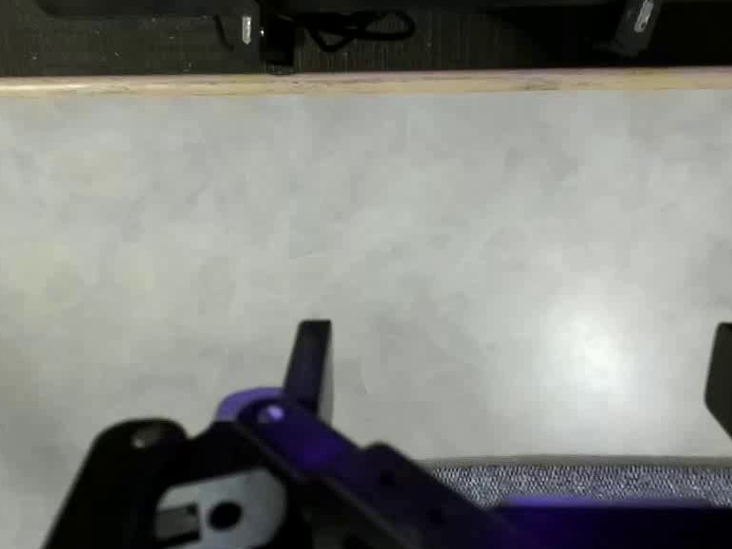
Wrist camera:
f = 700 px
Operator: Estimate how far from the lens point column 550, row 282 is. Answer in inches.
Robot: around 18.8 inches
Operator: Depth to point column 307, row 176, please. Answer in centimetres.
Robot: around 47.8 centimetres
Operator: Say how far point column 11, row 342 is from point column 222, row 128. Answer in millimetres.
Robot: around 244 millimetres
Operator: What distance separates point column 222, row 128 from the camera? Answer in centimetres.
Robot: around 47.7 centimetres
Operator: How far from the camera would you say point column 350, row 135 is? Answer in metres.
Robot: around 0.466 metres
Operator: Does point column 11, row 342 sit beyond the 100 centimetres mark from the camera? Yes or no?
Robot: no
